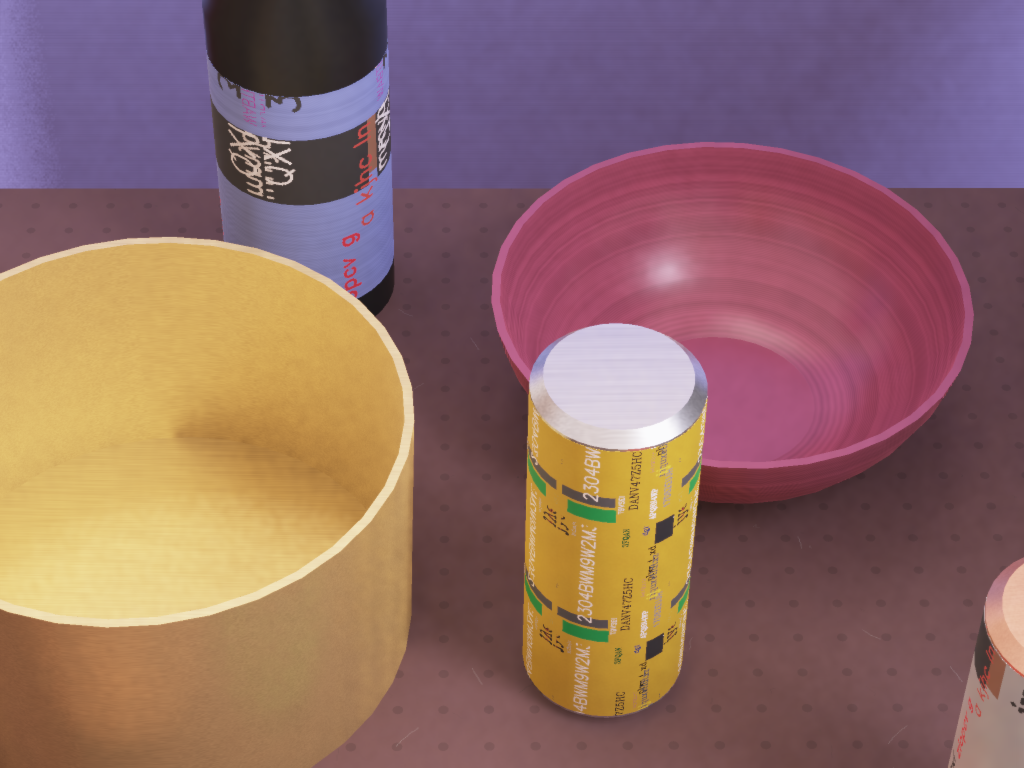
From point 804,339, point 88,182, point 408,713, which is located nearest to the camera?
point 408,713

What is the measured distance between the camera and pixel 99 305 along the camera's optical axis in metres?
0.836

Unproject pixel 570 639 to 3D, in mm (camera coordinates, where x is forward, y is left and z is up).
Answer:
(773, -18, -81)

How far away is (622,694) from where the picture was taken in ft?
2.587

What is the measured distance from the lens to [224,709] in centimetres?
74.1

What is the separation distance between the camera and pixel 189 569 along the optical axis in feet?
2.754

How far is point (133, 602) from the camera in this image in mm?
829

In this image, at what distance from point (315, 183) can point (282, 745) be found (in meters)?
0.214

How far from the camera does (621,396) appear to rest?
71.8 centimetres

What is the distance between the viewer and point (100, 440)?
877mm

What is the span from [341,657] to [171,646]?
0.067m

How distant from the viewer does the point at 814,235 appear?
3.035 ft

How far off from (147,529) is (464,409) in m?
0.127

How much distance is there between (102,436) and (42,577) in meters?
0.063

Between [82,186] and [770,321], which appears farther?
[82,186]

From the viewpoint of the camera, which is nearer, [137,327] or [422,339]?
[137,327]

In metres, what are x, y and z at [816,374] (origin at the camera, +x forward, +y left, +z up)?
(0.910, -0.113, 0.004)
